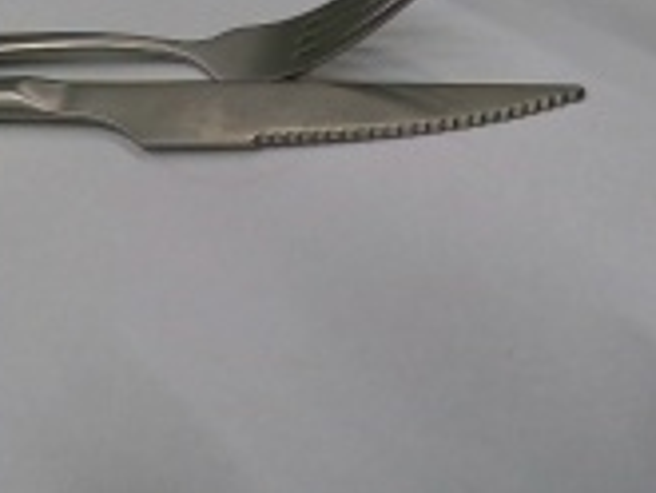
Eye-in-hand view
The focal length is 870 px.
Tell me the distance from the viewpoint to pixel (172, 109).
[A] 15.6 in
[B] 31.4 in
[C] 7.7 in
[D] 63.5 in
C

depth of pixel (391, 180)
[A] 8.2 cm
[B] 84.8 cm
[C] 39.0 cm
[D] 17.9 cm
D

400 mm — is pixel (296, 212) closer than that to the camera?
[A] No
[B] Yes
B

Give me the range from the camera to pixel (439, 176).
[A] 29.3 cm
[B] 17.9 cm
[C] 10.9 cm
B

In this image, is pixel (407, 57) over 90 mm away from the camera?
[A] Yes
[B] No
A

